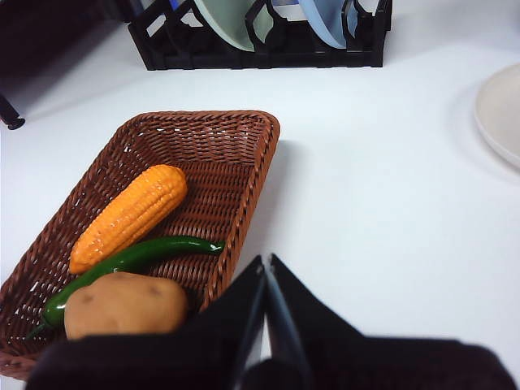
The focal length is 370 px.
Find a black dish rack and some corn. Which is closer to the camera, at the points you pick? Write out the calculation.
Black dish rack: at (179, 45), depth: about 63.3 cm
Corn: at (159, 188), depth: about 36.4 cm
Compare the depths: 36.4 < 63.3
Closer to the camera: corn
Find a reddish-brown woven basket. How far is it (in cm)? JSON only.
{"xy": [223, 149], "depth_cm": 43.0}
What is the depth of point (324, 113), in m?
0.49
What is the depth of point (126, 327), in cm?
25.6
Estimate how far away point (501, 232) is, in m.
0.32
